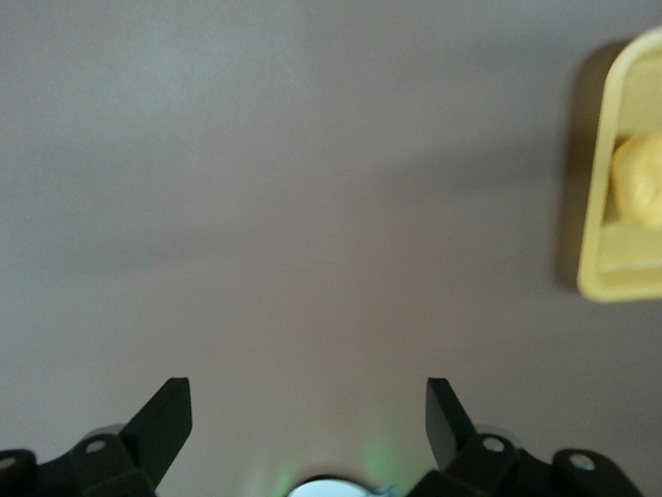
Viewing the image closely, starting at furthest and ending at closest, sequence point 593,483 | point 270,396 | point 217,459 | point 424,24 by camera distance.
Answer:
point 217,459, point 270,396, point 424,24, point 593,483

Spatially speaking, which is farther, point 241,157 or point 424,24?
point 241,157

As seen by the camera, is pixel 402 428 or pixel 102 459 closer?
pixel 102 459

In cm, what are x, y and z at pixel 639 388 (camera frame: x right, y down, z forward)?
(39.6, 17.6, 51.6)

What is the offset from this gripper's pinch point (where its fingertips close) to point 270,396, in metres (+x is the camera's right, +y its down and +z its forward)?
(-0.082, 0.145, 0.416)

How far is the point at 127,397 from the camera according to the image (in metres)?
0.609

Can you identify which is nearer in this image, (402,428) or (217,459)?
(402,428)

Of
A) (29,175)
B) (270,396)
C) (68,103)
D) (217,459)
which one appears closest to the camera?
(68,103)

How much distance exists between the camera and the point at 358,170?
419 mm

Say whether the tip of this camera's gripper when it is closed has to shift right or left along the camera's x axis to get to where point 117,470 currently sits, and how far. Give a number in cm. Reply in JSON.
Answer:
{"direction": "left", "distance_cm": 4.1}

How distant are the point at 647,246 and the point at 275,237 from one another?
40.6 cm

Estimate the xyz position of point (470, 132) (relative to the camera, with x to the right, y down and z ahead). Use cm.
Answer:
(13.3, -11.8, 39.1)

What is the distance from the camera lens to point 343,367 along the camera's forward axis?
54.2 centimetres

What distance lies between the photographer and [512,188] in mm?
413

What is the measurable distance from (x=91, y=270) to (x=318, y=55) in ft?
1.260

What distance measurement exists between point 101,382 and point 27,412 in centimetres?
17.3

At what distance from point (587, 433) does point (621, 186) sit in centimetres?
37.6

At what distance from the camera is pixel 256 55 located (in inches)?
14.82

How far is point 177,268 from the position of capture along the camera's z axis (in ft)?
1.622

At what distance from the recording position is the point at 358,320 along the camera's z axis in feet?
1.662

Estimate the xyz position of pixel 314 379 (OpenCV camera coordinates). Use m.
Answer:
(-0.027, 0.176, 0.557)

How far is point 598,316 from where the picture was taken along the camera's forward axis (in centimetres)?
47.3

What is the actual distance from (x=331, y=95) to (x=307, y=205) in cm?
11.7

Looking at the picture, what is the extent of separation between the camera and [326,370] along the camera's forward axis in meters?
0.548

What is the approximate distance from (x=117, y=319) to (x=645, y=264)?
64.9 cm

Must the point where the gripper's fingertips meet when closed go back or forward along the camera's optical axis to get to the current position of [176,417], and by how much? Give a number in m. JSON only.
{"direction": "back", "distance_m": 0.027}

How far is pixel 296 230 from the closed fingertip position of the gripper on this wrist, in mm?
307
